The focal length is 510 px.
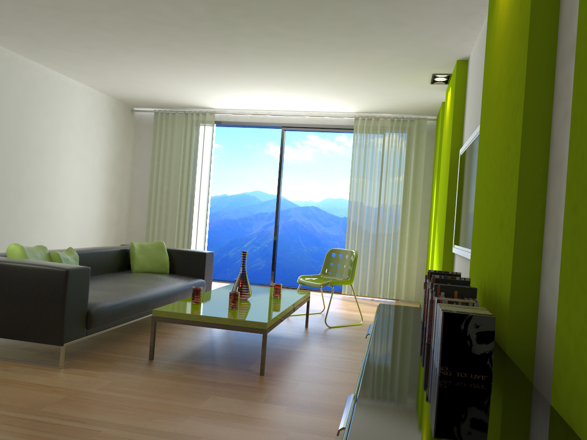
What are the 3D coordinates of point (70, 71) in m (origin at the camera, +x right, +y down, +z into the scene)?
(-2.70, -1.80, 6.16)

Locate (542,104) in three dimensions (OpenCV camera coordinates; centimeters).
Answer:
(93, -43, 190)

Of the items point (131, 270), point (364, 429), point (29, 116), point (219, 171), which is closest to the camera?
point (364, 429)

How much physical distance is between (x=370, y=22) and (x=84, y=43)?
290 cm

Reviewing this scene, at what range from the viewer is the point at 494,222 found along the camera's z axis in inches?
91.7

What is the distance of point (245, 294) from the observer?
13.4 feet

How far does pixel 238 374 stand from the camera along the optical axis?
129 inches

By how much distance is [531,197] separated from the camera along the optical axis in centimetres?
190

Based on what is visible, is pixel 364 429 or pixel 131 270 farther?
pixel 131 270

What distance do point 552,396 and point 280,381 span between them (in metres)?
2.09

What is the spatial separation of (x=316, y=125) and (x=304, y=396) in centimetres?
519

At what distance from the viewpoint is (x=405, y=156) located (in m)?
7.15

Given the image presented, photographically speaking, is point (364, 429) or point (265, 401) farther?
point (265, 401)

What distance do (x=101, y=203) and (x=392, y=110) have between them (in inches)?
172

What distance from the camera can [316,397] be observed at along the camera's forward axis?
9.74 ft

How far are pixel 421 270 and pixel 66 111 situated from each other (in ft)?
17.0

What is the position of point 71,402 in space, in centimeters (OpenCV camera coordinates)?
(-114, 94, 262)

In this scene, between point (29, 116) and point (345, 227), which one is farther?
point (345, 227)

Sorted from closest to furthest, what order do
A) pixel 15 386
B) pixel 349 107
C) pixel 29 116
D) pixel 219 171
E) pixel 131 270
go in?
pixel 15 386, pixel 131 270, pixel 29 116, pixel 349 107, pixel 219 171

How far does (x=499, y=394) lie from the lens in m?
1.40

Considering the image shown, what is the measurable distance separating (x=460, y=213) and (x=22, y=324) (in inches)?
132

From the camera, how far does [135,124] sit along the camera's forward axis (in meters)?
8.14

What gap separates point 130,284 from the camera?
4.40 m
